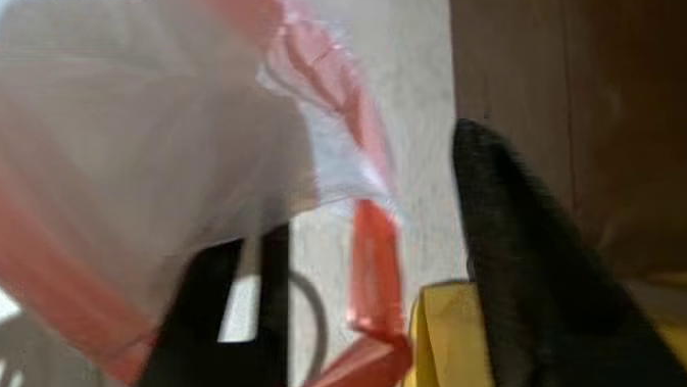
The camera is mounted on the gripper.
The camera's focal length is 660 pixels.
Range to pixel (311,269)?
14.8 in
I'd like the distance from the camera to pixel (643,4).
17.8 in
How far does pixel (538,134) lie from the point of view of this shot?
16.9 in
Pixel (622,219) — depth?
17.8 in
